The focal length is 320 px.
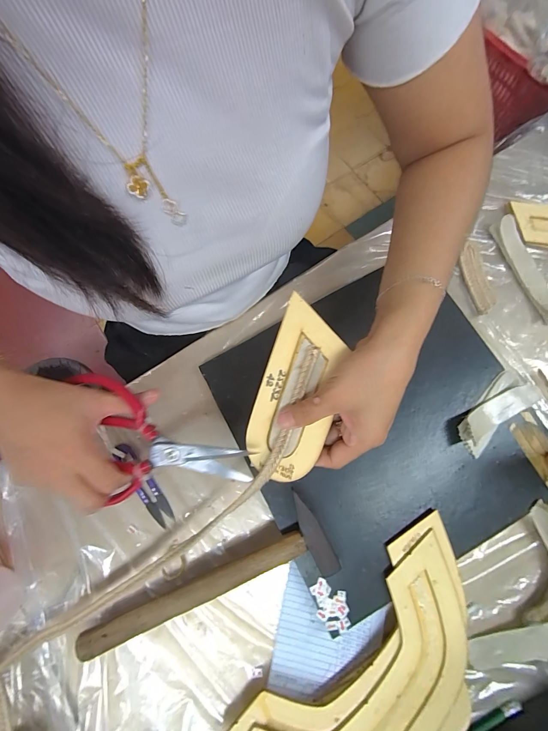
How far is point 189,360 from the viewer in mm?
388

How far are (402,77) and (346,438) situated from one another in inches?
10.14

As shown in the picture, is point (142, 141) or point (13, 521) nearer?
point (142, 141)

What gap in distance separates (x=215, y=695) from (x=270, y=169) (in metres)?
0.455

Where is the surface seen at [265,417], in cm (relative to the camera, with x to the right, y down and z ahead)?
(-0.8, 4.7, 28.5)

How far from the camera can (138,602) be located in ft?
1.063

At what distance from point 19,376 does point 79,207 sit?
0.168m

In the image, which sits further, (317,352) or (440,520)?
(440,520)

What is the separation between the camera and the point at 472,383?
35.6cm

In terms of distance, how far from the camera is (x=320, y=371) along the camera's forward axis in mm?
276

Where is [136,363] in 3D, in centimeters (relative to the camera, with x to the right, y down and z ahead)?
(-18.6, -0.2, 43.2)

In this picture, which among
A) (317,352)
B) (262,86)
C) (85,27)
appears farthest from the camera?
(317,352)

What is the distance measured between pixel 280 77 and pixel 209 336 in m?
0.261

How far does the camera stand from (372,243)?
43.2 cm

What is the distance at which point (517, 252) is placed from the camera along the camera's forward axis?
410 millimetres

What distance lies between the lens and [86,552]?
32.4 cm

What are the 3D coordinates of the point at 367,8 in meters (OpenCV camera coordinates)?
(0.053, -0.201, 0.180)

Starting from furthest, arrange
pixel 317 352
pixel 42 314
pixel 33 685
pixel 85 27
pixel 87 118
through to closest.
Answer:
1. pixel 42 314
2. pixel 33 685
3. pixel 317 352
4. pixel 87 118
5. pixel 85 27

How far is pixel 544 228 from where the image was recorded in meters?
0.424

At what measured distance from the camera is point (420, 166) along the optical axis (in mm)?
280

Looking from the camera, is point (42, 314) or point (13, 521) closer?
point (13, 521)

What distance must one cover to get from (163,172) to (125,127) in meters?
0.027

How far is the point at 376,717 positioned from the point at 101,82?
1.608 ft
